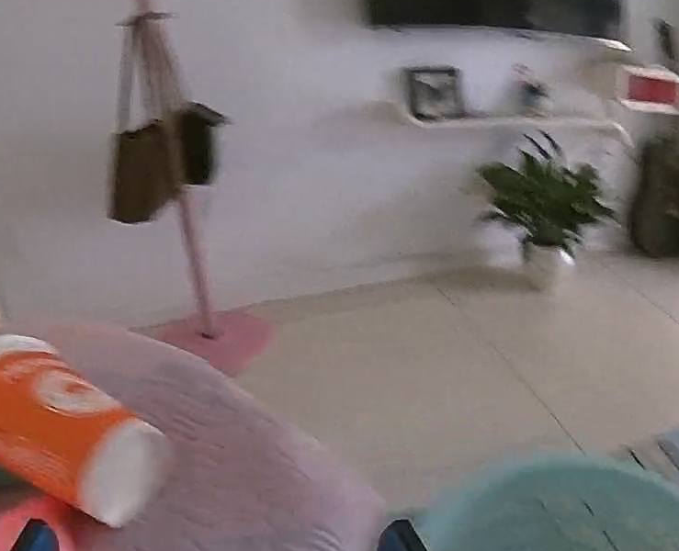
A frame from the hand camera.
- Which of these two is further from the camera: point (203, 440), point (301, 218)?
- Probably point (301, 218).
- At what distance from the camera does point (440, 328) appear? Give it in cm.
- It's about 173cm away.
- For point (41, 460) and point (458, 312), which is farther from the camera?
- Point (458, 312).
